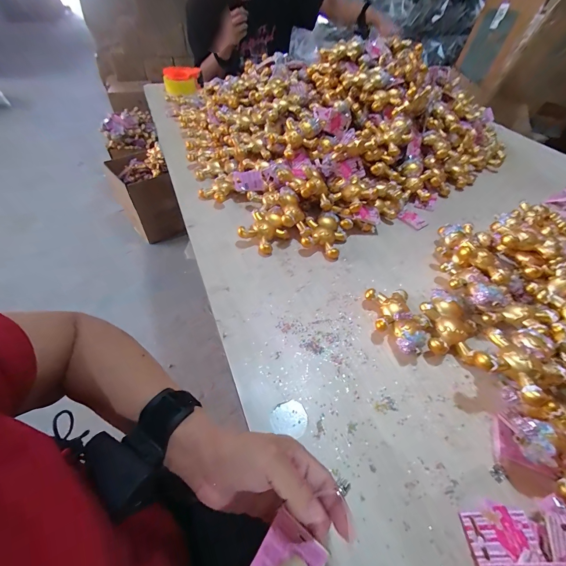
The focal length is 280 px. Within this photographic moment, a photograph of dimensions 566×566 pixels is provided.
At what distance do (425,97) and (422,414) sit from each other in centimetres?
74.2

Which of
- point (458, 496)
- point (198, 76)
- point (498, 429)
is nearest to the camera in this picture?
point (458, 496)

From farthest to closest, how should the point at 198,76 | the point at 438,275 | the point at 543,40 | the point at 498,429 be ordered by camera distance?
the point at 543,40 > the point at 198,76 > the point at 438,275 > the point at 498,429

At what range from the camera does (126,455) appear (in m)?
0.241

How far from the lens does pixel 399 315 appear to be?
417mm

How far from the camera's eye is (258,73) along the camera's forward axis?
830 mm

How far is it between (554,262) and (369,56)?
697 millimetres

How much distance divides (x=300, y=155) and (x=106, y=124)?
4.329ft

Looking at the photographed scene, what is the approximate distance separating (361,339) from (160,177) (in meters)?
1.283

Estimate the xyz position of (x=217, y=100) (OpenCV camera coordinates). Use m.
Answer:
(-0.180, -0.501, 0.777)

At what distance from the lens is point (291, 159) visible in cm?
64.3

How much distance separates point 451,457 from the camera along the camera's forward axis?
32.1 centimetres

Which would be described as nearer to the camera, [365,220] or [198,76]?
[365,220]

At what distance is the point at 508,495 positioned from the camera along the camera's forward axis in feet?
0.986

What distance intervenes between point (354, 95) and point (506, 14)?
2028 millimetres

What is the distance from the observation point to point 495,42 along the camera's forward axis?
1.889 meters

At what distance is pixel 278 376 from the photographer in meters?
0.375

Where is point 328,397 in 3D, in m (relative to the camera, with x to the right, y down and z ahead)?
(0.058, 0.145, 0.360)

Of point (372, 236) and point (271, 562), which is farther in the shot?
point (372, 236)

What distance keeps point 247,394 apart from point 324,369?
4.22 inches

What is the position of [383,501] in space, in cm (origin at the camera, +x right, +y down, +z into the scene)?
(10.4, 22.5, 29.2)

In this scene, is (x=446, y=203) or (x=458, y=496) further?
(x=446, y=203)

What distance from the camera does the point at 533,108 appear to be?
1818mm
